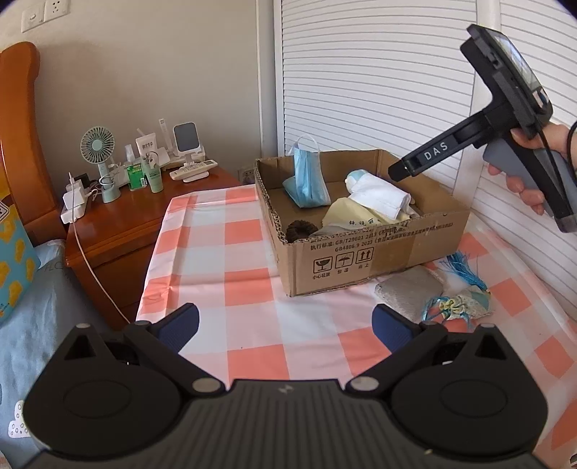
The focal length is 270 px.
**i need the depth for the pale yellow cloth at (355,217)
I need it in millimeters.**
roughly 375 millimeters

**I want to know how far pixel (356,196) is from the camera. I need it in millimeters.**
roughly 394 millimeters

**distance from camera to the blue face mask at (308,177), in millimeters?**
roughly 386 millimeters

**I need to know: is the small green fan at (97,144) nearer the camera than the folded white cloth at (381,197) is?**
nope

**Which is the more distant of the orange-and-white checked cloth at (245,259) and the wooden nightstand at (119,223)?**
the wooden nightstand

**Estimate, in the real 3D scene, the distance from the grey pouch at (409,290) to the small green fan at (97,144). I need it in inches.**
roughly 29.7 inches

